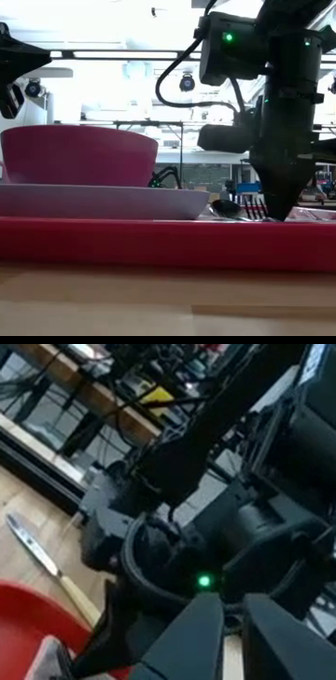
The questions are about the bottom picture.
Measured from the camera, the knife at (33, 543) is 60.5 cm away.
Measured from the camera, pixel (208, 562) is 39.9 cm away.
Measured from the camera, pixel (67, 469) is 83.4 cm away.
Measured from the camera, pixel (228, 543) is 35.9 cm away.
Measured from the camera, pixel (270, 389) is 63.5 cm away.
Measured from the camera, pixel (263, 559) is 33.4 cm away.
